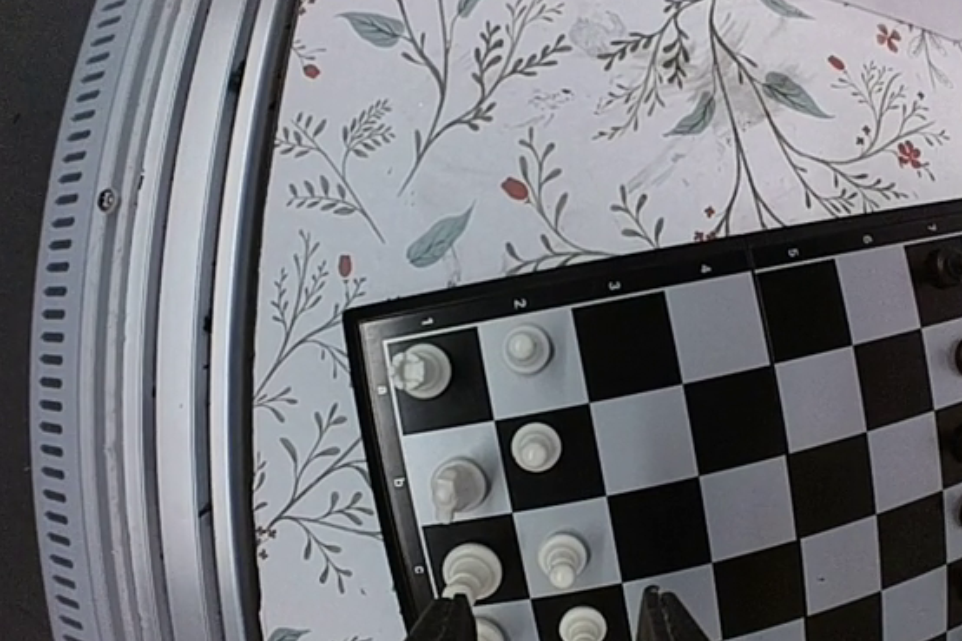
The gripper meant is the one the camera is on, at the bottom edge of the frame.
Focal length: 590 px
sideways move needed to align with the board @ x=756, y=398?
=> 7.0 centimeters right.
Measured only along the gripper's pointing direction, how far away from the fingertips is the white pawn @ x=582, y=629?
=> ~5.4 centimeters.
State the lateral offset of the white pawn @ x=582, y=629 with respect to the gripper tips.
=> 1.2 centimeters right.
